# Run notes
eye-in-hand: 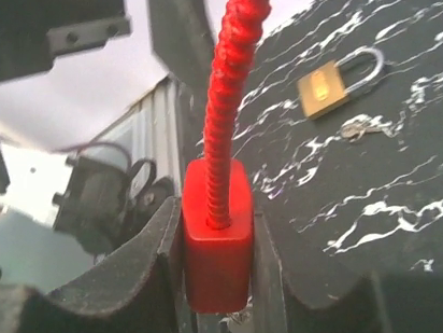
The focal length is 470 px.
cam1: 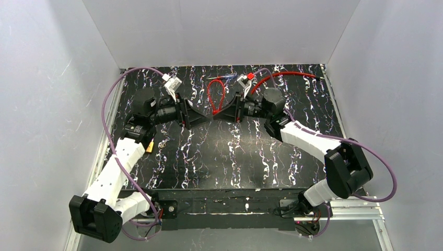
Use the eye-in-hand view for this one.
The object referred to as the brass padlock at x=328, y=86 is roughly ten centimetres long.
